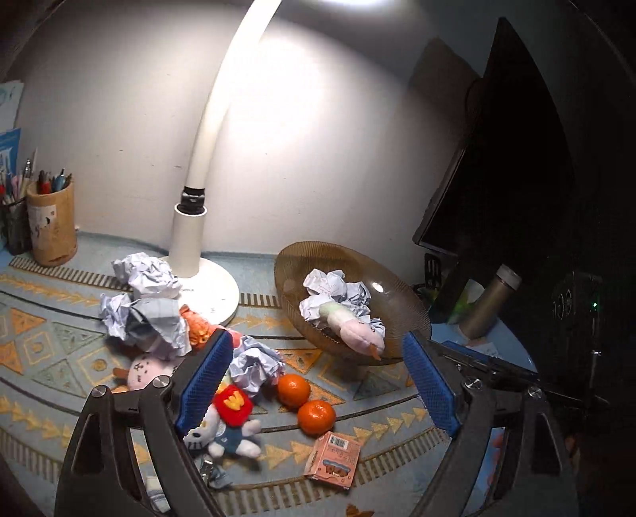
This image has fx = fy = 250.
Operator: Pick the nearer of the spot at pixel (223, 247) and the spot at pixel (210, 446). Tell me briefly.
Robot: The spot at pixel (210, 446), by the look of it.
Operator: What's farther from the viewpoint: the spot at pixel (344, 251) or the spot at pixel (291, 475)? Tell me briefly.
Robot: The spot at pixel (344, 251), I'd say.
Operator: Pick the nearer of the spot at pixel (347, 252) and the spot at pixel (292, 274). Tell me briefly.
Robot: The spot at pixel (292, 274).
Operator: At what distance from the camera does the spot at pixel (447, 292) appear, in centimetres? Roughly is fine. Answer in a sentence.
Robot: It's about 49 cm away.
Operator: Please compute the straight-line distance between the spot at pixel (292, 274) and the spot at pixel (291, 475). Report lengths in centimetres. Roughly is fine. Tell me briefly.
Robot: 31 cm
